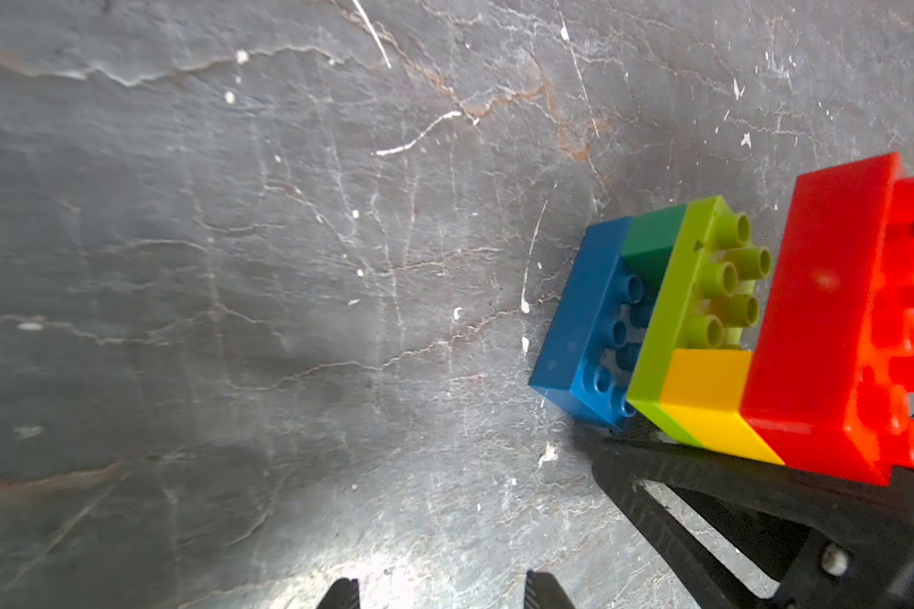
**In a per-half count of items, which half's total, right or left, does the lime green studded brick seen at (707, 305) add to?**
right

**I want to add a text label beside the blue studded plastic brick seen at (586, 361) on its side facing the gripper. Should it go to the right or left of the blue studded plastic brick seen at (586, 361)?**
left

